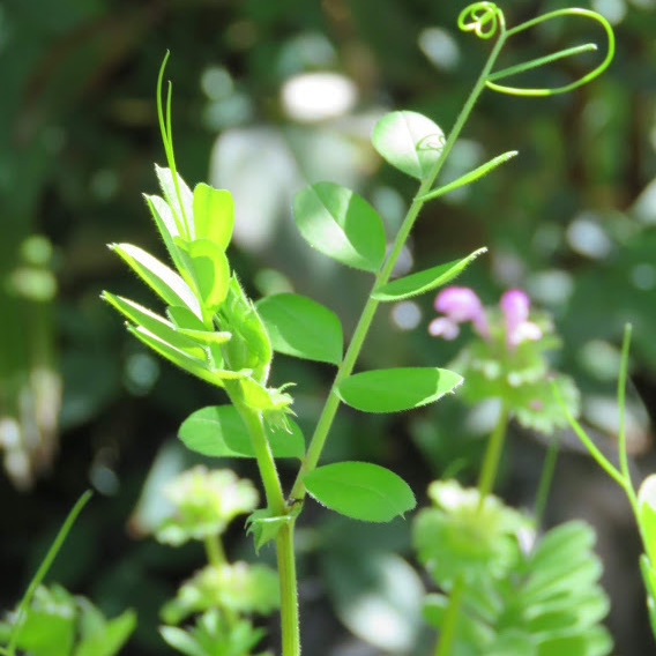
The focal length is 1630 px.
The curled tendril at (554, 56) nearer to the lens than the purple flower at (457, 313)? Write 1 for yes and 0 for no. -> 1
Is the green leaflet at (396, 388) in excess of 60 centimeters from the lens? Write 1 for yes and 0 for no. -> 0
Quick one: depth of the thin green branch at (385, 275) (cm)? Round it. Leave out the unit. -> 25
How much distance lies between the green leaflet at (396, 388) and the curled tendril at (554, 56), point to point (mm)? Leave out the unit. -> 54
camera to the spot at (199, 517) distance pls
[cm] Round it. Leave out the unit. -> 33
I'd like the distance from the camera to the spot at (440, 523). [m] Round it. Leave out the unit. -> 0.33
